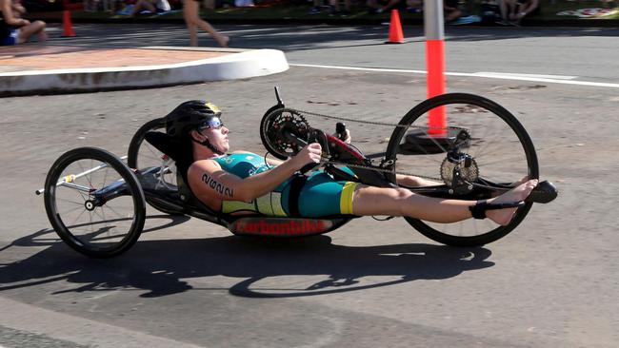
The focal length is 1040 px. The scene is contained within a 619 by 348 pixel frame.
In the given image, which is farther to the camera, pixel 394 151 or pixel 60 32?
pixel 60 32

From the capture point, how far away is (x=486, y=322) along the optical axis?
4555 millimetres

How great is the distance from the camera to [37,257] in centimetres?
593

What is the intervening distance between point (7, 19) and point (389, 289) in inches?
501

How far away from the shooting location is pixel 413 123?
5973mm

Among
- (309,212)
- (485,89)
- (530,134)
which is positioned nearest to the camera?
(309,212)

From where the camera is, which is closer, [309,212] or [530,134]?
[309,212]

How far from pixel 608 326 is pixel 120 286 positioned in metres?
2.43

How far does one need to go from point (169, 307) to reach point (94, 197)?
1.26m

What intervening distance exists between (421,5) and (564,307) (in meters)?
17.1

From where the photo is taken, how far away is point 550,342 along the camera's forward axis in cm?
431

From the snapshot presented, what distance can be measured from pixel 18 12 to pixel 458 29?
788 centimetres

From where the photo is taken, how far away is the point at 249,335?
4578 millimetres

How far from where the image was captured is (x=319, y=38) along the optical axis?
18.0m

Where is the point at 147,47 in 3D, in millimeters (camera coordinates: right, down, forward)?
(-2598, -2034, 16641)

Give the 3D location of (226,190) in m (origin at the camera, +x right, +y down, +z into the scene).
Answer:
(-0.45, 0.09, 5.61)

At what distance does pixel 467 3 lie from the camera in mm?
20891

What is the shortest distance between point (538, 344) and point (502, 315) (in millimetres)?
359

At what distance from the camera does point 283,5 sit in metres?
24.6

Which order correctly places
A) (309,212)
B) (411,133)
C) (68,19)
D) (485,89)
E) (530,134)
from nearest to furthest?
(309,212) → (411,133) → (530,134) → (485,89) → (68,19)

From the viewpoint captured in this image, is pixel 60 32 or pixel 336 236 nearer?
pixel 336 236

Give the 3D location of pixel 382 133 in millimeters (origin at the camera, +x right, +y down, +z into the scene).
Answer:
(627, -348, 8945)

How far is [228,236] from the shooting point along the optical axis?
618 centimetres
